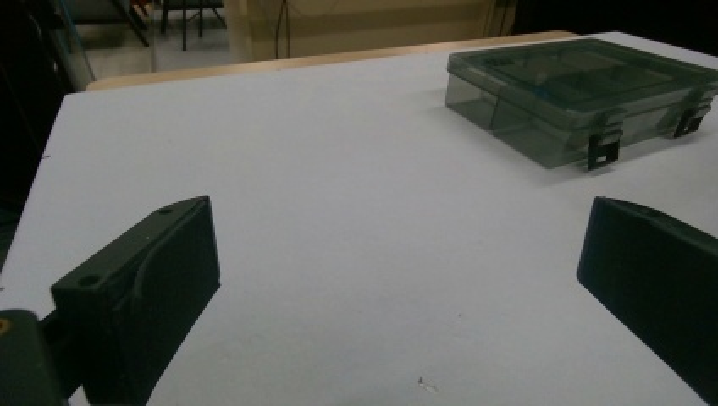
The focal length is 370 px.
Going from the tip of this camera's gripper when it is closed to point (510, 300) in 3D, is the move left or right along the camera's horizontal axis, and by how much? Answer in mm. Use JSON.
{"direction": "right", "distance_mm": 62}

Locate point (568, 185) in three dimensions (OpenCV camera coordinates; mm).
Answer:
(143, -12, 251)

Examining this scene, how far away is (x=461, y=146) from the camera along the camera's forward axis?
29.0cm

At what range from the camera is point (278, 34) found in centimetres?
148.6

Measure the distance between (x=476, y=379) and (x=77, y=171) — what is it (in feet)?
0.882

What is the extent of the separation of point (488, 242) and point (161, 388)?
0.548 feet

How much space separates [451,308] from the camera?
0.550 feet

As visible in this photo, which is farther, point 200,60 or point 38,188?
point 200,60

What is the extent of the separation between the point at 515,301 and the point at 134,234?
16.0cm

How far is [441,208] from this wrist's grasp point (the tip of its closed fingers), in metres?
0.122

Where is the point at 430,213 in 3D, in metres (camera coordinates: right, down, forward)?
(0.043, 0.007, 0.222)

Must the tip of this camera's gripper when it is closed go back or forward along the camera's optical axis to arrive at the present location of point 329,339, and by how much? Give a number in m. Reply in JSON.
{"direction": "forward", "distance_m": 0.042}

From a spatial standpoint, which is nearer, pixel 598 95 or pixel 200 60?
pixel 598 95

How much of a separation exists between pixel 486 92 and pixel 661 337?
250 mm

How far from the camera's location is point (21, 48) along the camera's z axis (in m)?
0.995

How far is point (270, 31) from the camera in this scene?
1.476 meters

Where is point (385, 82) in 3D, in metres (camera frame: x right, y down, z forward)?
(0.028, -0.131, 0.396)

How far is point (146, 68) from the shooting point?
2.411 metres

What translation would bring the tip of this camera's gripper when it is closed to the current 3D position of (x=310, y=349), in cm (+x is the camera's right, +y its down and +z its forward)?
(-3.0, 5.8, 3.8)

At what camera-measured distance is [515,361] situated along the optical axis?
0.486 ft

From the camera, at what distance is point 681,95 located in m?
0.283

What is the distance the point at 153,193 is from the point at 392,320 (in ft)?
0.548

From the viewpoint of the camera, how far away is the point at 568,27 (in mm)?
1299

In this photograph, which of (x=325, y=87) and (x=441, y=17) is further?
(x=441, y=17)

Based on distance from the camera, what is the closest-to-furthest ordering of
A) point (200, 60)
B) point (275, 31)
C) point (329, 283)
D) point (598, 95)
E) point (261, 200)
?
1. point (329, 283)
2. point (261, 200)
3. point (598, 95)
4. point (275, 31)
5. point (200, 60)

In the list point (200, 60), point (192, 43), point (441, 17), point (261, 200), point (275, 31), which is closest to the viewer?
point (261, 200)
